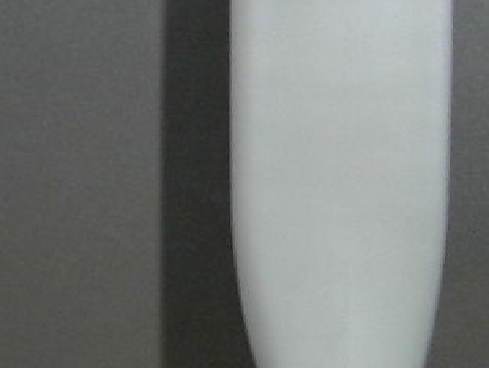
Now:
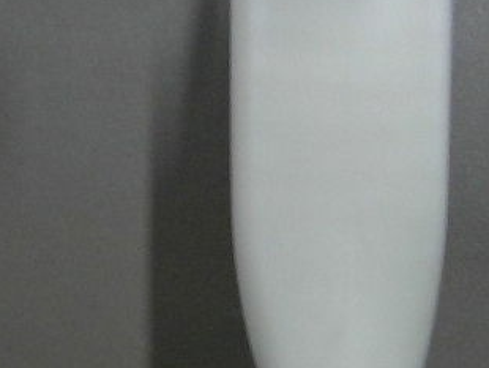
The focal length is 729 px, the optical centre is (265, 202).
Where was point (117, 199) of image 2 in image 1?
[78, 59]
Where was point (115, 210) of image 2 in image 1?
[76, 72]
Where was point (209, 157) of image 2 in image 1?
[189, 11]
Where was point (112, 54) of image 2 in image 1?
out of view
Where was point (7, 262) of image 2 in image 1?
out of view
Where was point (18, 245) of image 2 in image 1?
out of view
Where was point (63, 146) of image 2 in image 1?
out of view
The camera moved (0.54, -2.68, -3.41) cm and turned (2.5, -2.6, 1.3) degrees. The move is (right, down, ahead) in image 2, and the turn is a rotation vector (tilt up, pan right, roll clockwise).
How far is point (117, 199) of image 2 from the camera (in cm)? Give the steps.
In image 1: (78, 59)
Lens distortion: small
With the camera's turn undone = (78, 59) rotated by (-2.5, 2.6, -1.3) degrees = (111, 97)
Disparity in y = 97 - 199 = -102 px
Pixels from centre = 97 - 202 = -105 px
Depth = (focal length * move down - pixels from centre * move ahead) / disparity = (729 * (-2.68) - (-105) * (-3.41)) / (-102) = (-1953.72 - 358.05) / (-102) = -2311.77 / (-102) = 22.7 cm
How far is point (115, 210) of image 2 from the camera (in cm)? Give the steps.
In image 1: (76, 72)
Lens distortion: small
With the camera's turn undone = (76, 72) rotated by (-2.5, 2.6, -1.3) degrees = (110, 110)
Disparity in y = 110 - 210 = -100 px
Pixels from centre = 110 - 202 = -92 px
Depth = (focal length * move down - pixels from centre * move ahead) / disparity = (729 * (-2.68) - (-92) * (-3.41)) / (-100) = (-1953.72 - 313.72) / (-100) = -2267.44 / (-100) = 22.7 cm
